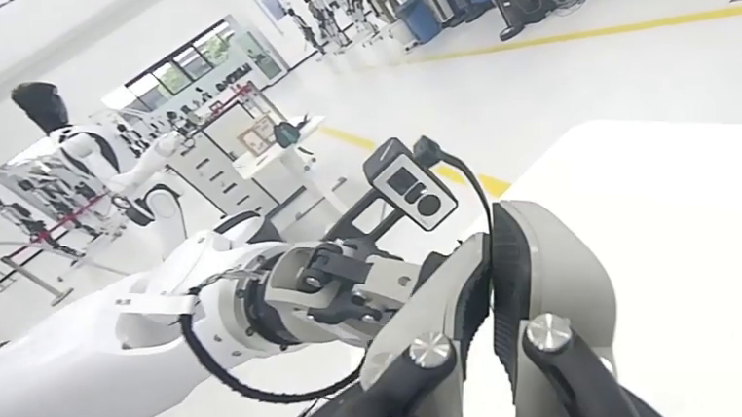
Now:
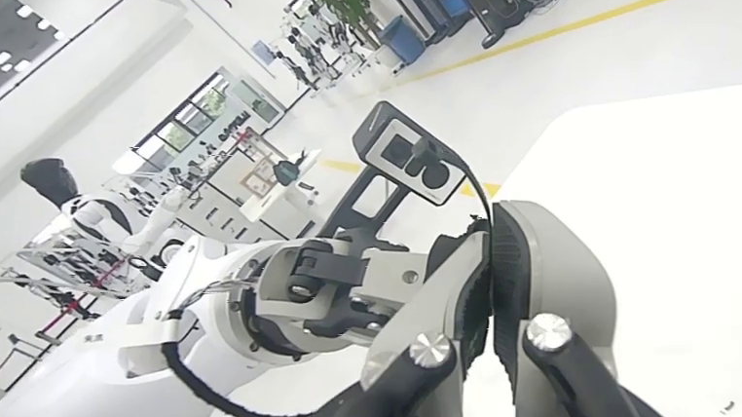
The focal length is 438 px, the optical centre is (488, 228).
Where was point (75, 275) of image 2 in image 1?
[49, 204]
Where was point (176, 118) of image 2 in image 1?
[174, 59]
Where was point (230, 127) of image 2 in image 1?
[229, 77]
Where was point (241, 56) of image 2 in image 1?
[250, 7]
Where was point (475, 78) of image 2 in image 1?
[488, 69]
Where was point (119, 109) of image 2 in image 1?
[117, 41]
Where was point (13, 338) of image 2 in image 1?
out of view
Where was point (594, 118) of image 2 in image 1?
[613, 134]
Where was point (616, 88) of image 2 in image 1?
[627, 101]
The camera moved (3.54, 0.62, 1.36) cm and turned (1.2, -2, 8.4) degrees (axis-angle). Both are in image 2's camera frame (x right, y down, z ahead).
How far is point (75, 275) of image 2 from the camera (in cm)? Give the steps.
In image 1: (49, 204)
Lens distortion: small
With the camera's turn undone = (49, 204) rotated by (-1.2, 2, -8.4) degrees = (80, 275)
Disparity in x = 80 - 75 = 5 px, too small to triangulate
Estimated depth ≈ 411.6 cm
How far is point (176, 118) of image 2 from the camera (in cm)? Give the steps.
In image 1: (174, 59)
Lens distortion: small
With the camera's turn undone = (174, 59) rotated by (-1.2, 2, -8.4) degrees = (179, 118)
Disparity in x = 179 - 176 = 3 px, too small to triangulate
Estimated depth ≈ 538.2 cm
